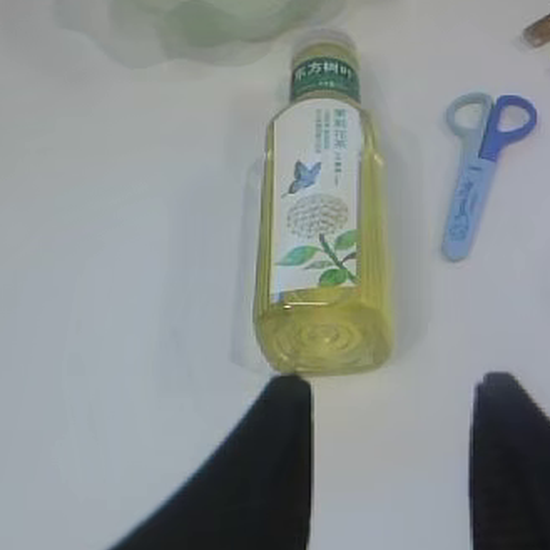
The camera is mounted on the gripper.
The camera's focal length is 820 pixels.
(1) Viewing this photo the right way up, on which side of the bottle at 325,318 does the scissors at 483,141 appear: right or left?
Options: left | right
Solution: right
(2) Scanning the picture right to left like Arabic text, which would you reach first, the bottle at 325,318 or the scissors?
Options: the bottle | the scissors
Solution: the scissors
